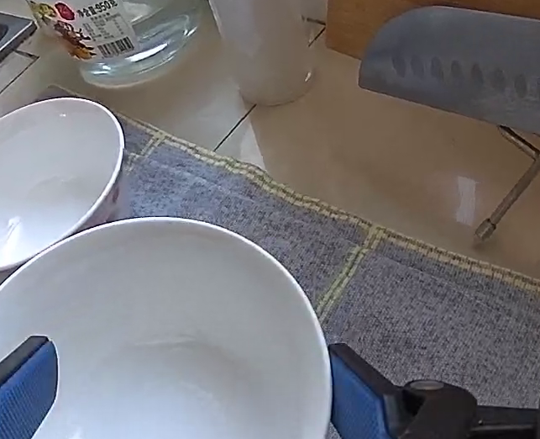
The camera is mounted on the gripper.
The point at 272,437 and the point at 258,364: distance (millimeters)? 20
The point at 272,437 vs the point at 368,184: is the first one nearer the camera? Yes
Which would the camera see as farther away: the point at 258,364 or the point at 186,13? point at 186,13
